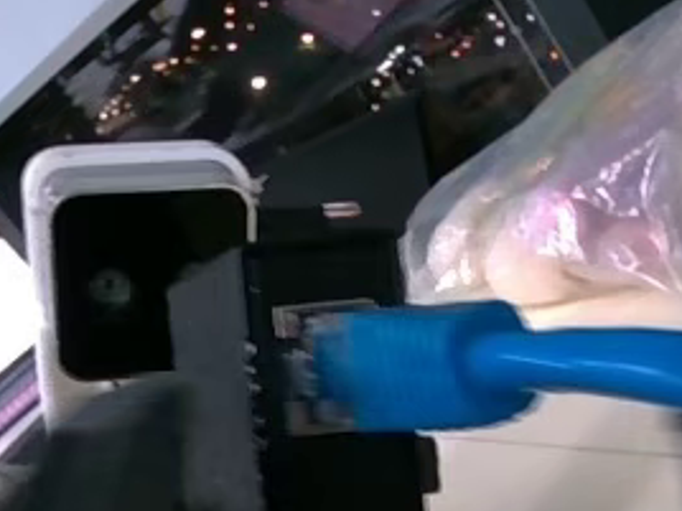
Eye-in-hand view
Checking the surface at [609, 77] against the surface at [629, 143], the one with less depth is the surface at [629, 143].
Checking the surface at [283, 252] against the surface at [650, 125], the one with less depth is the surface at [283, 252].
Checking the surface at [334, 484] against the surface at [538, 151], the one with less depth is the surface at [334, 484].
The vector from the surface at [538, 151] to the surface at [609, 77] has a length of 2.6 in.
